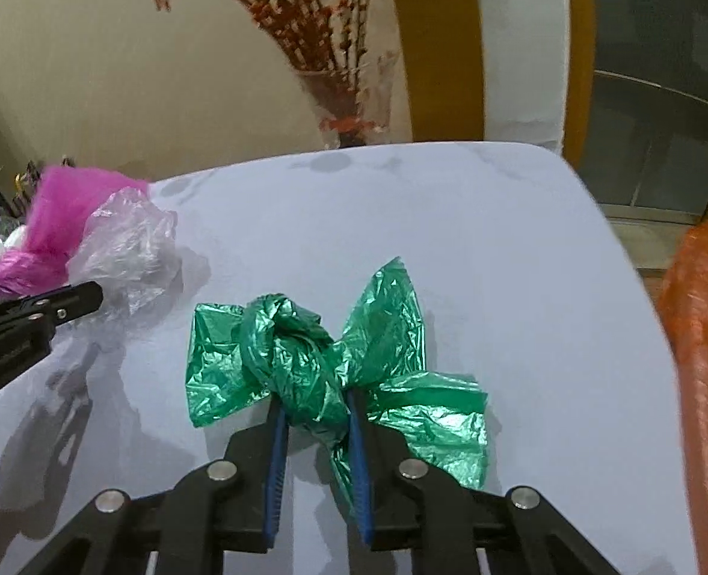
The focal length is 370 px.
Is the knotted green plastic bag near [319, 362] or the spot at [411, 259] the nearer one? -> Going with the knotted green plastic bag near [319, 362].
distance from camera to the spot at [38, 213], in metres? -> It's roughly 0.174 m from the lens.
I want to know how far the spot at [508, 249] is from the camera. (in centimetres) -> Around 19.6 cm.
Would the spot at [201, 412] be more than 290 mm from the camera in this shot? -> no
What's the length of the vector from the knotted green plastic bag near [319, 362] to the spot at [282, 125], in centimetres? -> About 80.4 cm.
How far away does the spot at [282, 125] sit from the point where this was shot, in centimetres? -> The spot at [282, 125] sits about 78.9 cm away.
